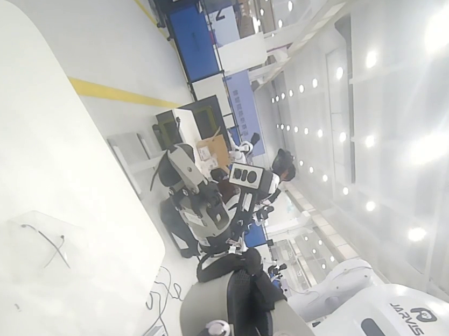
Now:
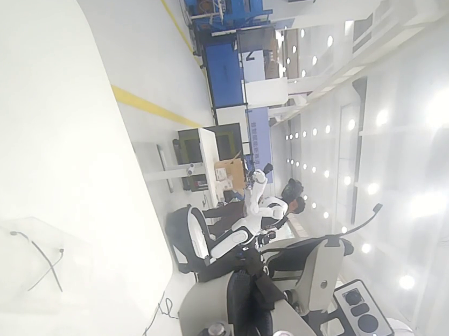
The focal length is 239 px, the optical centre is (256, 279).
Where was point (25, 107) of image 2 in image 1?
[8, 123]
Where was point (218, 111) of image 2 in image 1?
[194, 84]
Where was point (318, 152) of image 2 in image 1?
[308, 110]
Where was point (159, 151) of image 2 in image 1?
[140, 140]
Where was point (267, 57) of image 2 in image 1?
[238, 13]
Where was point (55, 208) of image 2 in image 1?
[50, 203]
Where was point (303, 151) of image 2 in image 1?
[292, 112]
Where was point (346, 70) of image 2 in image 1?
[326, 10]
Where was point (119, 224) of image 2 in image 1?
[107, 212]
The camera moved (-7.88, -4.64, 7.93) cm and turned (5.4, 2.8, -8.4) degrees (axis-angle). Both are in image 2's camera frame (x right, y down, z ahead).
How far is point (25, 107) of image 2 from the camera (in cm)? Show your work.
In image 1: (8, 123)
Lens distortion: small
Without the rotation = (8, 123) rotated by (-5.4, -2.8, 8.4) degrees = (23, 113)
Shift in y = 113 - 107 = 6 px, too small to triangulate
Depth ~ 31.2 cm
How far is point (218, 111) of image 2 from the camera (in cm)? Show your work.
In image 1: (194, 84)
Lens distortion: small
Without the rotation = (194, 84) rotated by (-5.4, -2.8, 8.4) degrees = (212, 110)
Shift in x = 212 - 218 = -6 px, too small to triangulate
Depth ~ 532.9 cm
